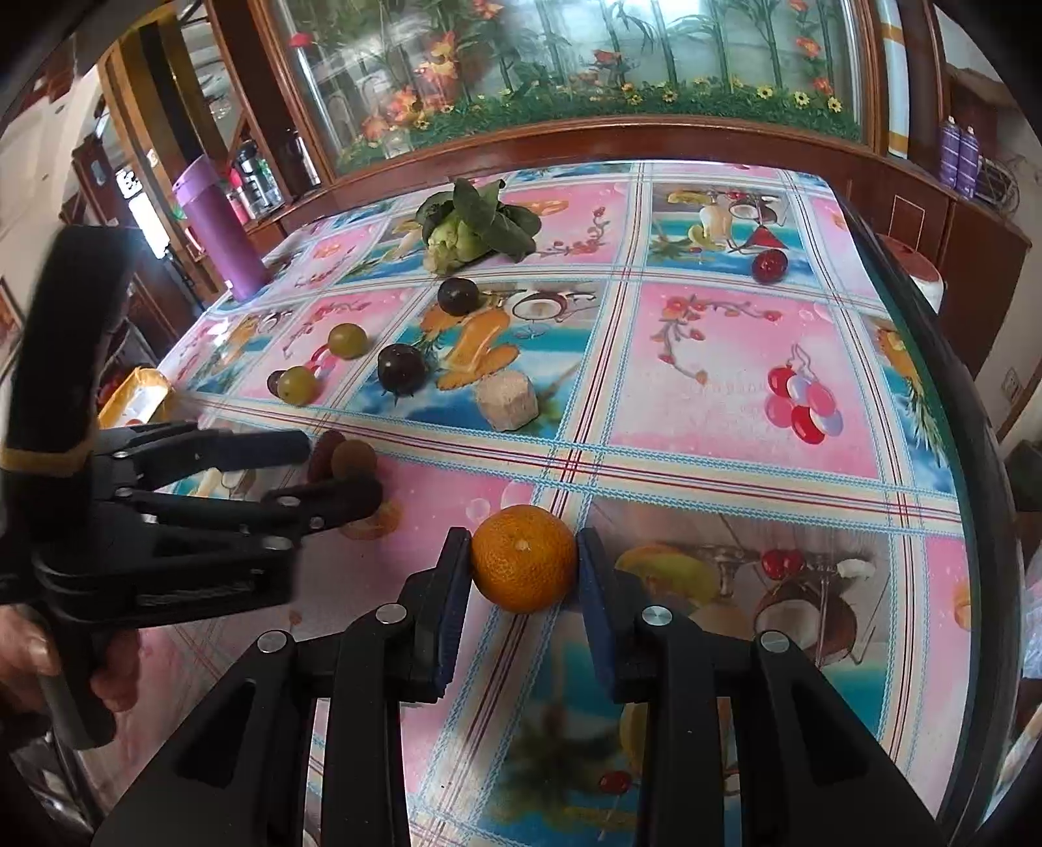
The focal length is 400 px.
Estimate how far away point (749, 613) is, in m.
0.103
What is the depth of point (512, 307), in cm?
23.8
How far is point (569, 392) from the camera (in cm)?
18.1
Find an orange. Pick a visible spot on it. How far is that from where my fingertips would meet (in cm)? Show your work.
Where the fingertips would meet: at (521, 545), depth ~ 12.9 cm
Orange: at (525, 559), depth ~ 10.5 cm
Ahead = object depth - fingertip depth = 10.5 - 12.9 = -2.4 cm
Right of the fingertips ~ 0.1 cm
Down from the fingertips ~ -0.3 cm
Straight-line distance = sqrt(ahead**2 + right**2 + down**2) = sqrt((-2.4)**2 + 0.1**2 + (-0.3)**2) = 2.4 cm
